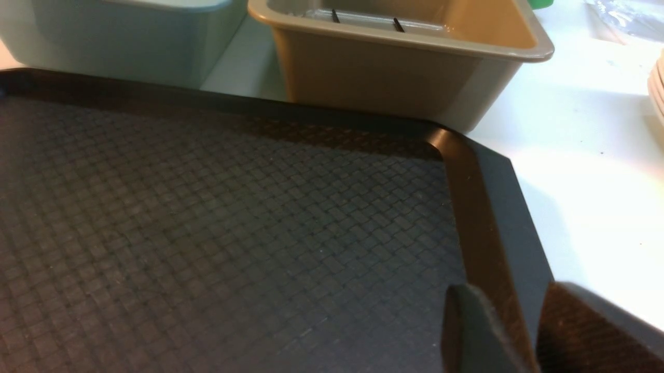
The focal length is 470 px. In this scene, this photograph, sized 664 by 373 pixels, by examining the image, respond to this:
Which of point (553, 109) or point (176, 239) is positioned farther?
point (553, 109)

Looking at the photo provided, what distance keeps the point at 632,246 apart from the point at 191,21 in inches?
13.19

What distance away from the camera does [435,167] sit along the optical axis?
0.338 meters

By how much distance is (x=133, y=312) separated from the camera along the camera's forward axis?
22.7 cm

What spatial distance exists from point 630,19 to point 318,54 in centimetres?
50.5

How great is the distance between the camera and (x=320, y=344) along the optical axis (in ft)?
0.738

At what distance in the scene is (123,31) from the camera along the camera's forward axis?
0.342 metres

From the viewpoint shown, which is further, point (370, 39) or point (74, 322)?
point (370, 39)

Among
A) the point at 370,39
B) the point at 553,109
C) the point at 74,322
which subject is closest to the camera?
the point at 74,322

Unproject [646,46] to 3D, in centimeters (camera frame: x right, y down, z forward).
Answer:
(36.1, -17.6, 55.8)

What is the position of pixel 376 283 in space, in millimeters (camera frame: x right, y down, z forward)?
(19, 48, 255)

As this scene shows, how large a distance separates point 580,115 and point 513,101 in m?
0.059

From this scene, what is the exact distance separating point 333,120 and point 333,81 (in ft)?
0.099

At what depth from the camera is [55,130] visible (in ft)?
1.059

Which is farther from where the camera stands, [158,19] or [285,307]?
[158,19]

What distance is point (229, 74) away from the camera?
414 millimetres

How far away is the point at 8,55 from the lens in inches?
15.36

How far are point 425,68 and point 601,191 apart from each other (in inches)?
6.23

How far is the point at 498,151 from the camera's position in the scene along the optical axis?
0.373m

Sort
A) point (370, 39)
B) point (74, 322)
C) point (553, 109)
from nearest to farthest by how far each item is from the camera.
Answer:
point (74, 322) → point (370, 39) → point (553, 109)

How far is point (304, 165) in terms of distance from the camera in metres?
0.324

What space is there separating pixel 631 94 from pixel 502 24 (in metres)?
0.172

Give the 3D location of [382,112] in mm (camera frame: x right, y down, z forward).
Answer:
(32, -65, 371)
